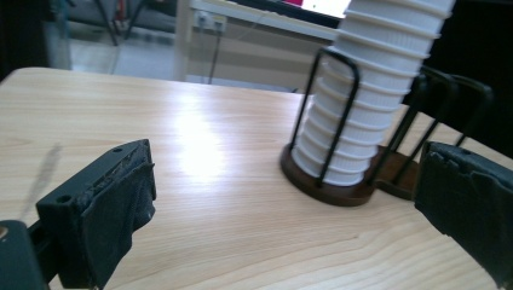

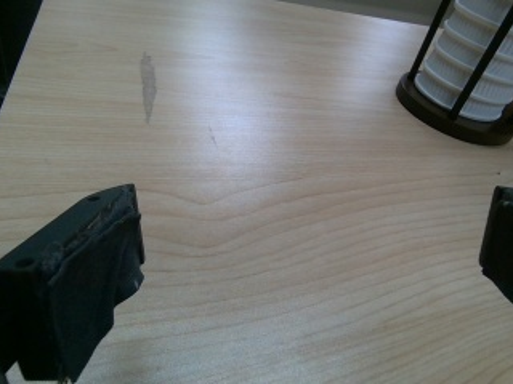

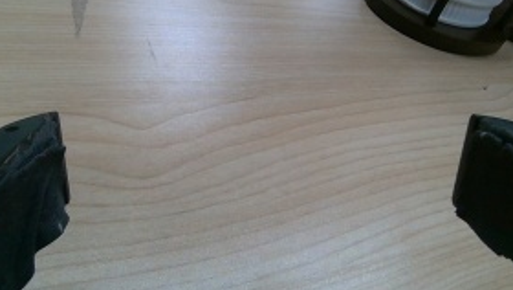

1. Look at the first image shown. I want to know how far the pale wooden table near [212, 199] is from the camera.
It's about 22.0 cm away.
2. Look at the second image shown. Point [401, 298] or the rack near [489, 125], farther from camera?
The rack near [489, 125] is further.
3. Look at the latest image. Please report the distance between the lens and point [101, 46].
Somewhere near 18.9 cm.
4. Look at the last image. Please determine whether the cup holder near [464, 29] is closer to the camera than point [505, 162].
nope
